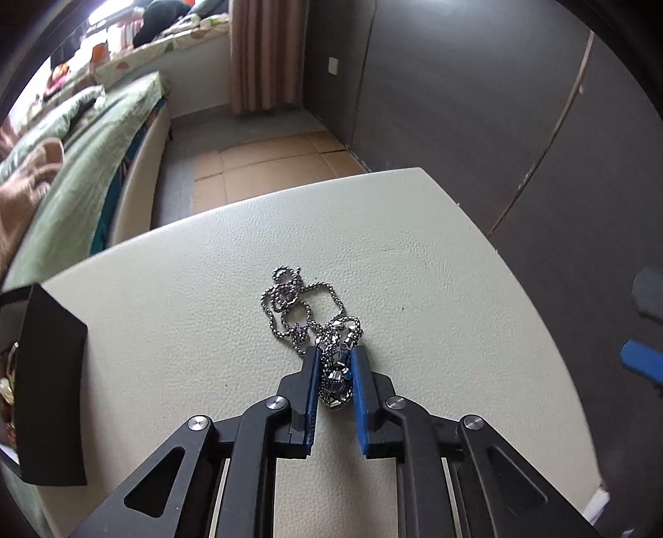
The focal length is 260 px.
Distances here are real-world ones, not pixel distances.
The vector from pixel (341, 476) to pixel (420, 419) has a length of 0.061 meters.
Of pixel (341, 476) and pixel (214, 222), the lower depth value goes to pixel (341, 476).
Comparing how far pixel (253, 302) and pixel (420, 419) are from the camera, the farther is pixel (253, 302).
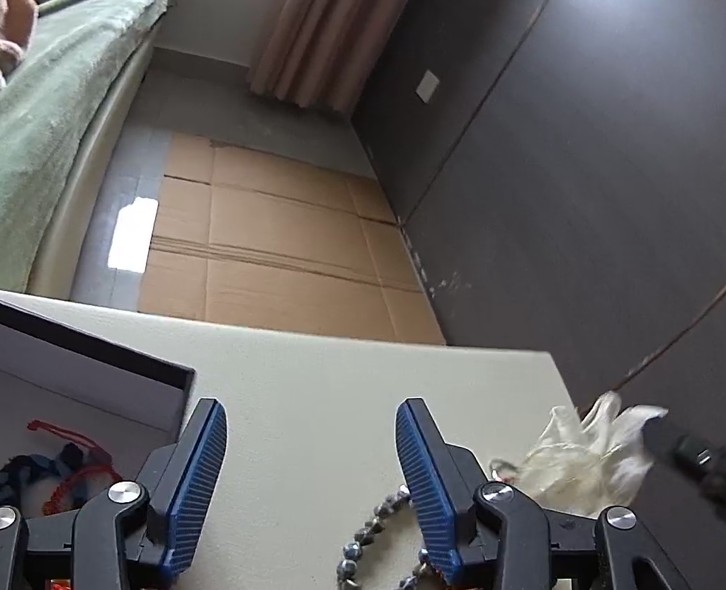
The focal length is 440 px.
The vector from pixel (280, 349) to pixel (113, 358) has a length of 0.113 meters.
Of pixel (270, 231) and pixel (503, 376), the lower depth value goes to pixel (503, 376).
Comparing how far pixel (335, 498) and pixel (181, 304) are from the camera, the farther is pixel (181, 304).
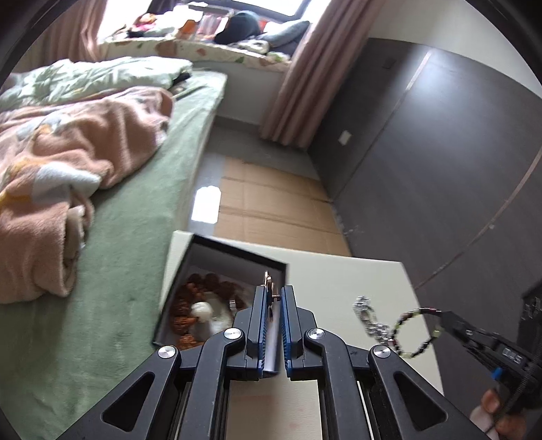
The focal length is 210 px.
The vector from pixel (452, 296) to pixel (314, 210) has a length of 0.843 meters.
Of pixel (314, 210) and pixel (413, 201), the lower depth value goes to pixel (413, 201).
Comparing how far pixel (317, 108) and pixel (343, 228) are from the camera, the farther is pixel (317, 108).
